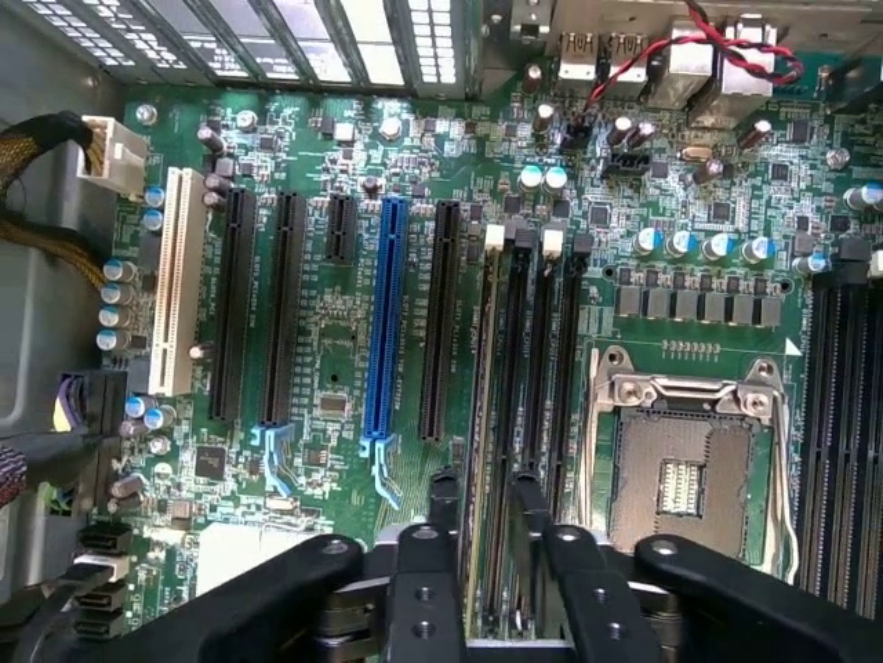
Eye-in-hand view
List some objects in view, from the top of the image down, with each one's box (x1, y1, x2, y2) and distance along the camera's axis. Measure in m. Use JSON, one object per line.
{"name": "green computer motherboard", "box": [124, 55, 883, 635], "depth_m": 0.202}
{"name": "silver cylindrical capacitor", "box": [533, 104, 555, 134], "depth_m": 0.197}
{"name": "silver cylindrical capacitor", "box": [607, 116, 633, 146], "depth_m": 0.196}
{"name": "white power connector", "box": [77, 116, 149, 200], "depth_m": 0.201}
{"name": "silver cylindrical capacitor", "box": [737, 119, 773, 151], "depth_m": 0.193}
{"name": "silver cylindrical capacitor", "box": [625, 122, 655, 149], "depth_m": 0.197}
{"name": "silver cylindrical capacitor", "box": [196, 126, 226, 155], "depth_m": 0.206}
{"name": "white expansion slot", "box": [149, 167, 207, 396], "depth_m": 0.201}
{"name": "black expansion slot", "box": [210, 188, 257, 421], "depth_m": 0.209}
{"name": "black expansion slot", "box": [259, 193, 306, 427], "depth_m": 0.208}
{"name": "black expansion slot", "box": [326, 193, 357, 264], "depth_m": 0.207}
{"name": "black expansion slot", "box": [419, 200, 461, 441], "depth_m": 0.204}
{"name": "silver cylindrical capacitor", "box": [665, 231, 694, 258], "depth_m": 0.198}
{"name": "silver cylindrical capacitor", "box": [701, 233, 733, 261], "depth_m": 0.198}
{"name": "silver cylindrical capacitor", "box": [102, 258, 137, 283], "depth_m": 0.209}
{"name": "silver cylindrical capacitor", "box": [99, 283, 135, 305], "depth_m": 0.209}
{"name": "silver cylindrical capacitor", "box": [98, 305, 132, 329], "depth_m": 0.208}
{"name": "silver cylindrical capacitor", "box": [97, 329, 131, 352], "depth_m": 0.208}
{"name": "silver cylindrical capacitor", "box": [143, 405, 177, 431], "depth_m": 0.209}
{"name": "silver cylindrical capacitor", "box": [109, 474, 146, 500], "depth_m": 0.209}

